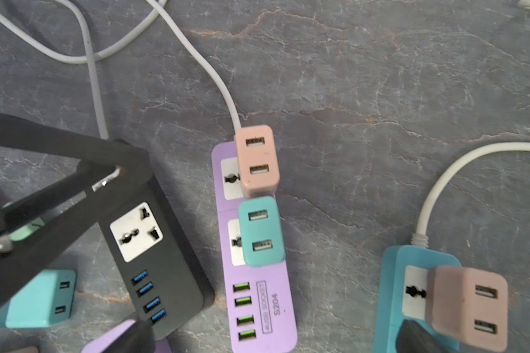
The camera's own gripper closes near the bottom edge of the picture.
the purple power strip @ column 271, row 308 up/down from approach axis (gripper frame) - 9 centimetres down.
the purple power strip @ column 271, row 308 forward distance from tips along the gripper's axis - 8 centimetres.
